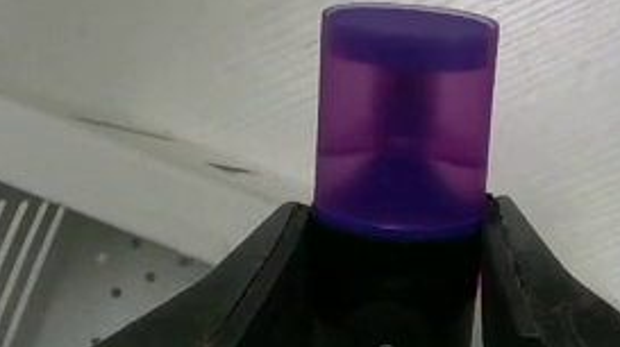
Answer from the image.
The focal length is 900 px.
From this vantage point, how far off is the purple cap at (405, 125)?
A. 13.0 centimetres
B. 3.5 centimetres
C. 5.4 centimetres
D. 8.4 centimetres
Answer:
A. 13.0 centimetres
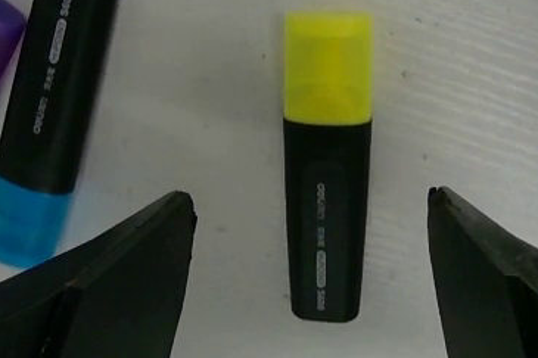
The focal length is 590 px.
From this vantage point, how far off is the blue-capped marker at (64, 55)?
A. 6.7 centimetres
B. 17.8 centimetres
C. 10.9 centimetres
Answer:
B. 17.8 centimetres
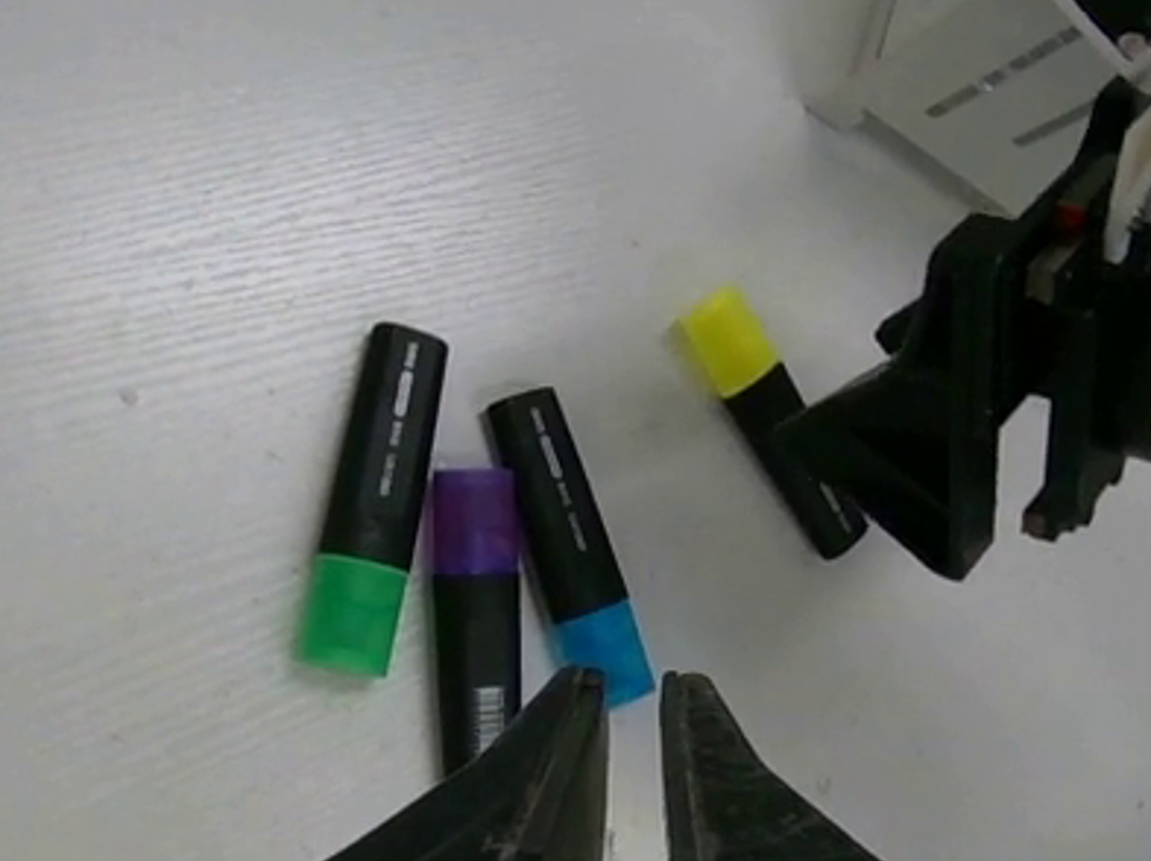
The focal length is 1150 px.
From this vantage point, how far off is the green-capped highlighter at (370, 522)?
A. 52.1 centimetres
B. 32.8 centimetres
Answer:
B. 32.8 centimetres
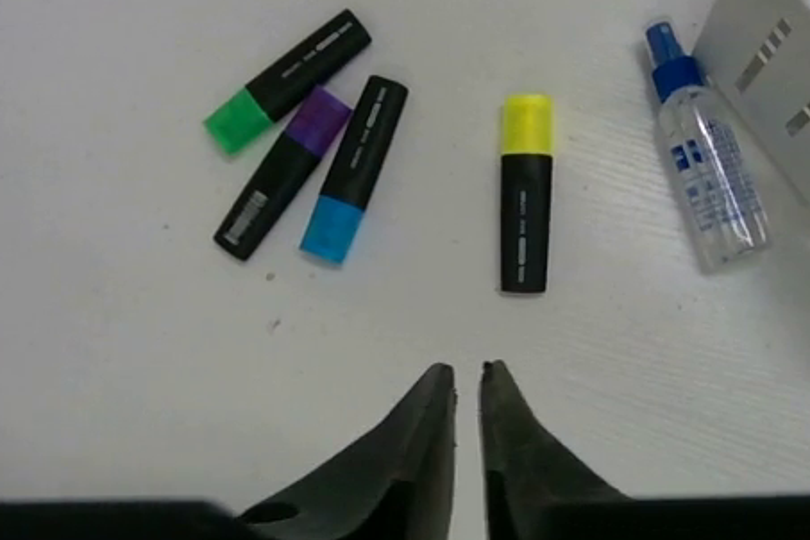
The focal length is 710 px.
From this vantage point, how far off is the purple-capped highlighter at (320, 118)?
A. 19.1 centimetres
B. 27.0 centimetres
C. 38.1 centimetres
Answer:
C. 38.1 centimetres
